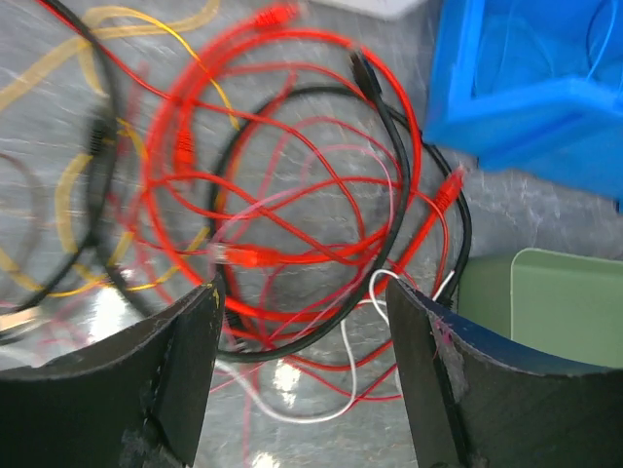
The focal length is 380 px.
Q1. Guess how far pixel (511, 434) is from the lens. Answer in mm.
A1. It's roughly 61 millimeters from the lens.

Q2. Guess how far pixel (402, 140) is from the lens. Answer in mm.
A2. It's roughly 288 millimeters from the lens.

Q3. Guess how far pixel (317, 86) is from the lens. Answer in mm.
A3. It's roughly 275 millimeters from the lens.

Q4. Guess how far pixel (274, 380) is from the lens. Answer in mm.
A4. It's roughly 247 millimeters from the lens.

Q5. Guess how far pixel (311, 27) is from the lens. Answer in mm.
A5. It's roughly 284 millimeters from the lens.

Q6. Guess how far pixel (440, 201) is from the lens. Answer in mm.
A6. It's roughly 274 millimeters from the lens.

